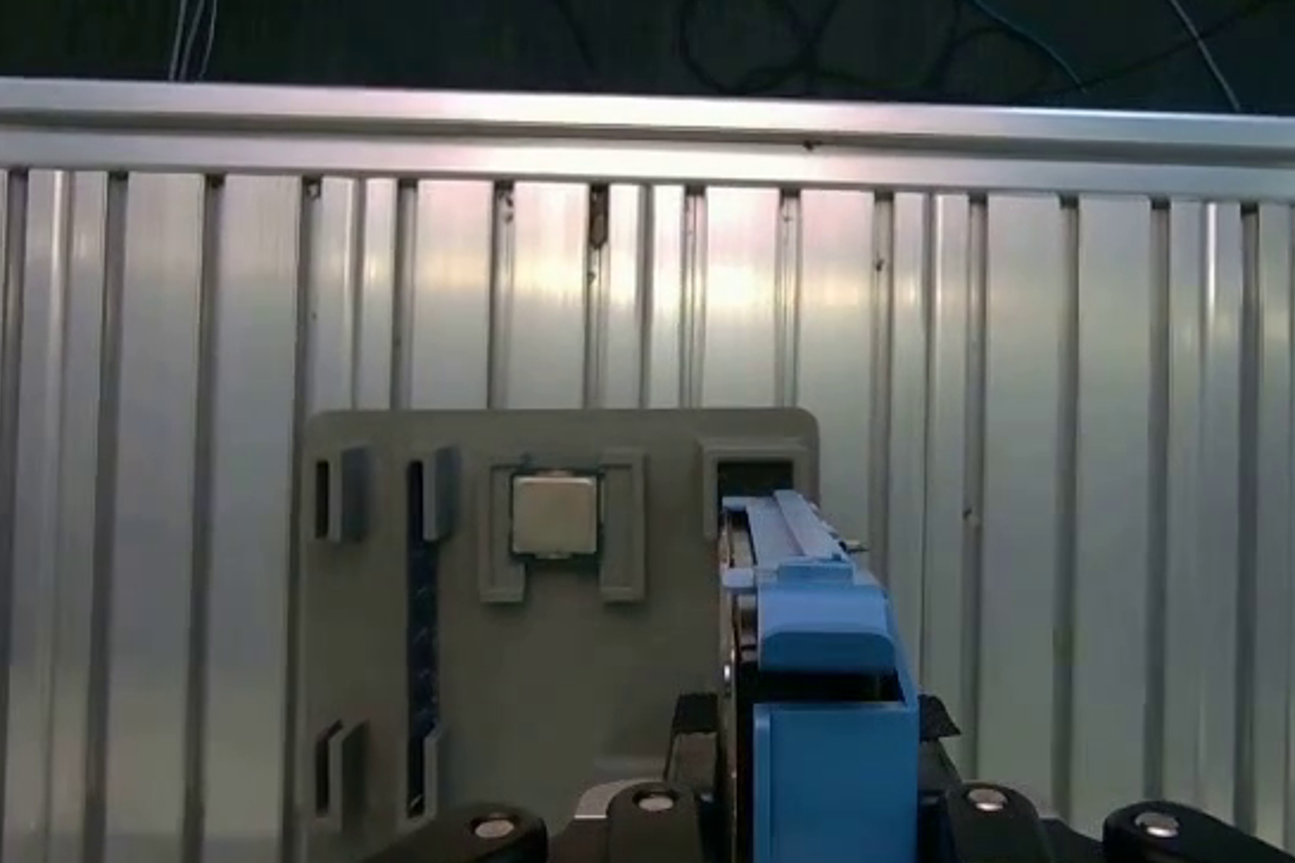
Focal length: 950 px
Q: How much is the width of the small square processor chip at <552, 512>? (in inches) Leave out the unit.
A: 1.3
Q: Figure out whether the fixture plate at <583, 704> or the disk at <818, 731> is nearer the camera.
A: disk
